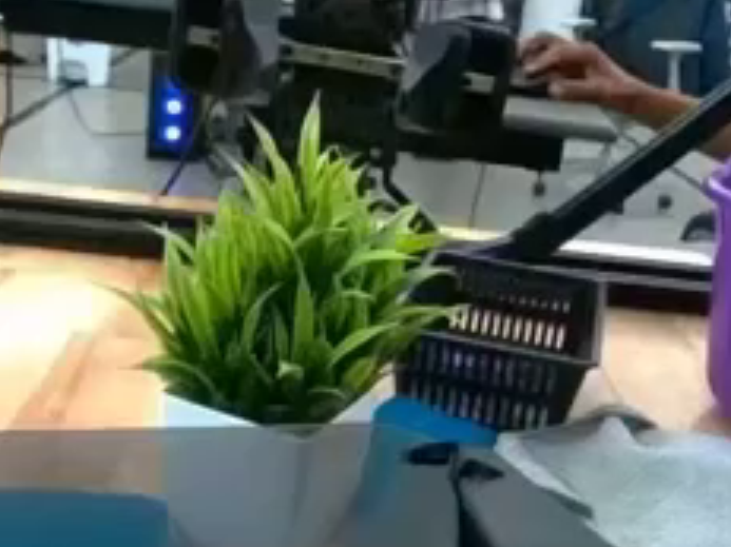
**Question:** How far into the scene is the spot at <640, 387>, counting from the camera? Answer in metres.
**Answer:** 0.627 metres.

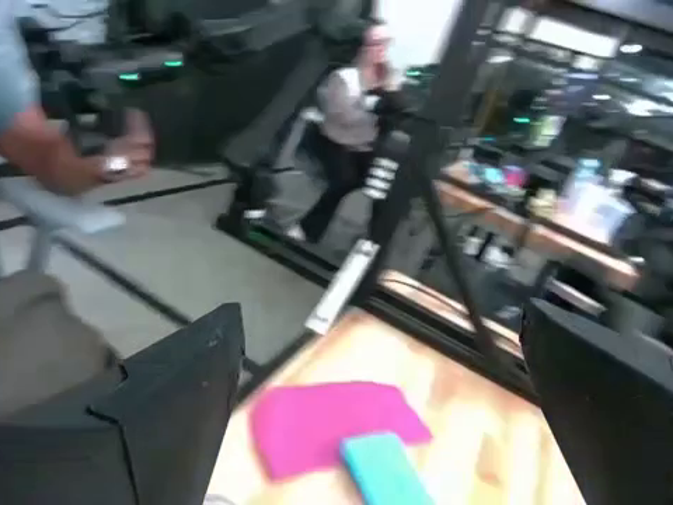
**Question:** How far into the scene is the spot at <167, 253>, counting from the camera? Answer in metres.
**Answer:** 2.289 metres.

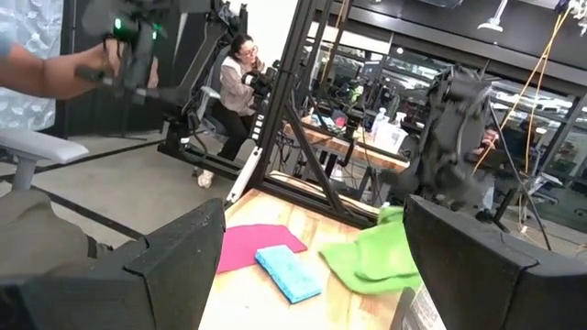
**Question:** How far into the scene is the spot at <202, 225>, counting from the camera? Answer in metres.
**Answer:** 0.082 metres.

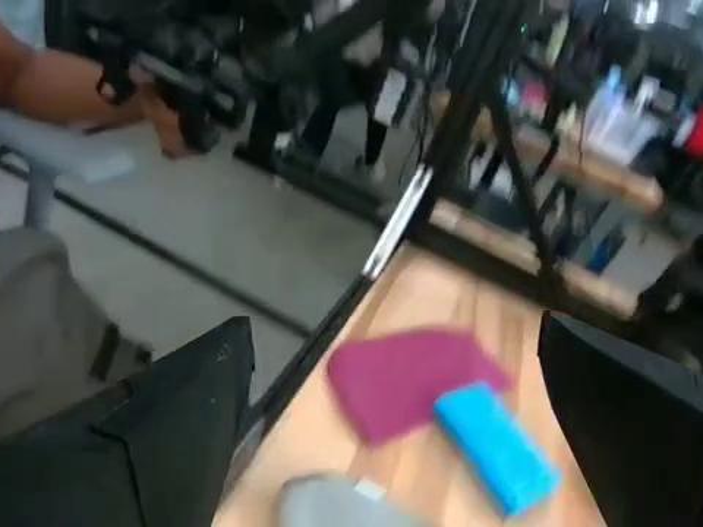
**Question:** How far into the scene is the spot at <481, 255>, counting from the camera? Answer in metres.
**Answer:** 0.675 metres.

